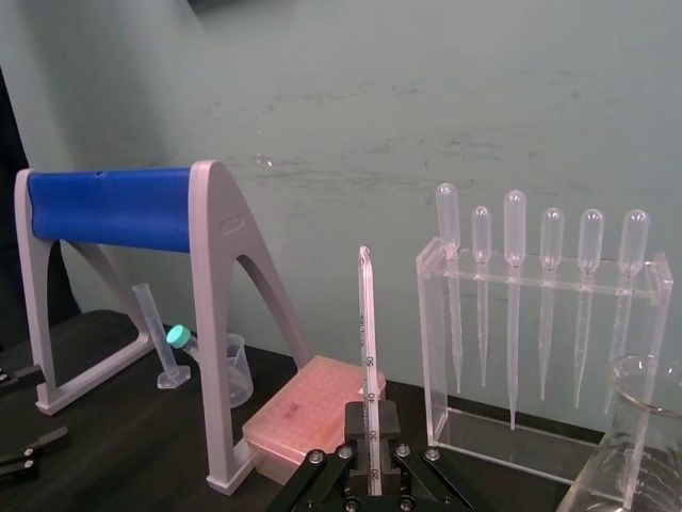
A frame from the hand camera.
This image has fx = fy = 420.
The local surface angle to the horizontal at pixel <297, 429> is 1 deg.
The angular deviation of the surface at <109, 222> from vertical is 19 deg.
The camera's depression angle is 22 deg.
